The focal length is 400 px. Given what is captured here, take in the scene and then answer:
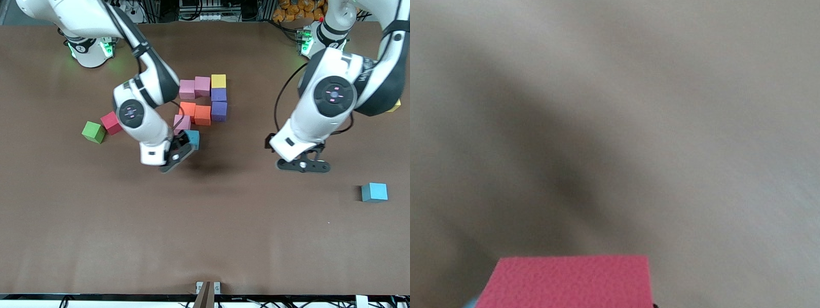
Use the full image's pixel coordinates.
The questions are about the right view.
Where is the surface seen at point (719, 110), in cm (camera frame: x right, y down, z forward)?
(6.7, -2.8, 26.1)

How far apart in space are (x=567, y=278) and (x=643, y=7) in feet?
0.654

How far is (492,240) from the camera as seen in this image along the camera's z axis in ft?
0.920

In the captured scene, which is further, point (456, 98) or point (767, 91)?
point (456, 98)

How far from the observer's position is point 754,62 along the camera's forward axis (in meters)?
0.260

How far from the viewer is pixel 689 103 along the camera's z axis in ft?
0.867

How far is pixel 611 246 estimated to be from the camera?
267 millimetres

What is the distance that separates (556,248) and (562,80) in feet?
0.383

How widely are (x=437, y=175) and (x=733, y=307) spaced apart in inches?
8.96

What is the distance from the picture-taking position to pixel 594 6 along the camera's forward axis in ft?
0.910

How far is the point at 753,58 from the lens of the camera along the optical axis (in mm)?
260

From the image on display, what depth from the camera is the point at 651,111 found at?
0.879 ft

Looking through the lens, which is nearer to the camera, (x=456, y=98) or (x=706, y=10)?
(x=706, y=10)

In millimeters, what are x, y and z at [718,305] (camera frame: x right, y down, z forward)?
(67, 99, 255)

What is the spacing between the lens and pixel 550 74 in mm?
280

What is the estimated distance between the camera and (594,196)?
10.66 inches

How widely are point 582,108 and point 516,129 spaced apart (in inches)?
1.99

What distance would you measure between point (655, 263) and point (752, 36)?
0.159 meters

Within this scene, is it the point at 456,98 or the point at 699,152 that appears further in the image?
the point at 456,98

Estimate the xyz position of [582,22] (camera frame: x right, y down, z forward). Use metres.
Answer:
(-0.023, -0.091, 0.278)

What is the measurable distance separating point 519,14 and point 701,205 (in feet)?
0.603
